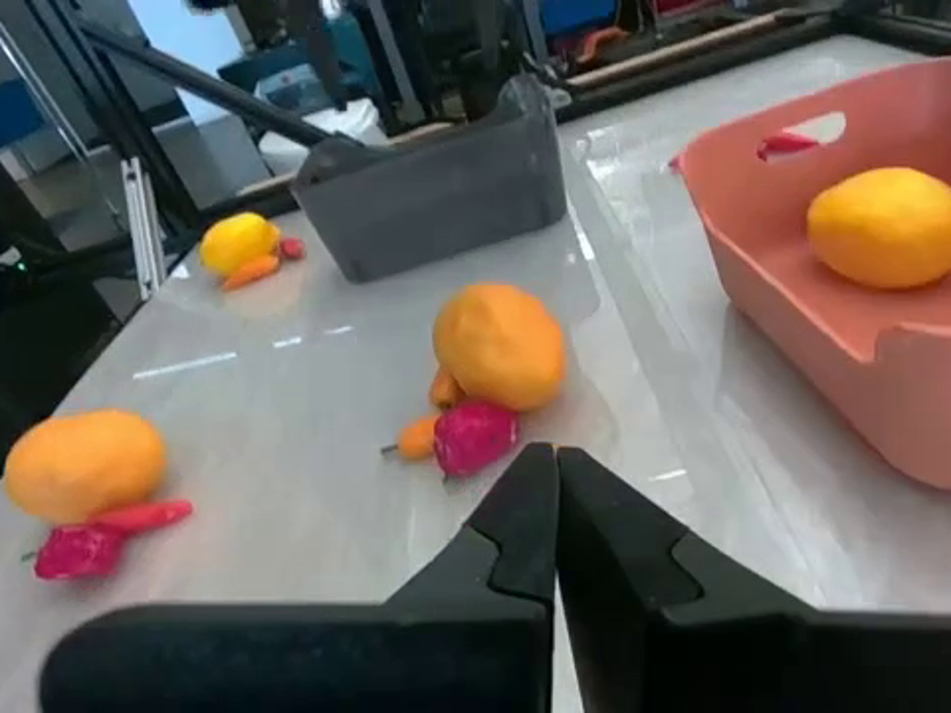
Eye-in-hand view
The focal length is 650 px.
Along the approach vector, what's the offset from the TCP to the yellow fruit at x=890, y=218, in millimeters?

188 mm.

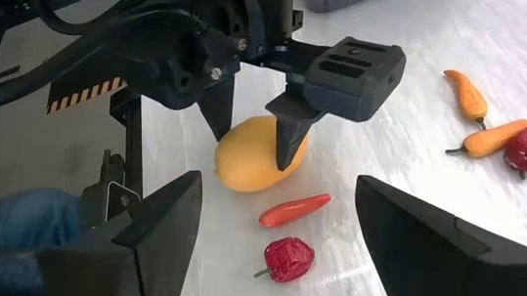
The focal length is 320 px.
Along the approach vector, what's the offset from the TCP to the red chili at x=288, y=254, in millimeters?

81 mm.

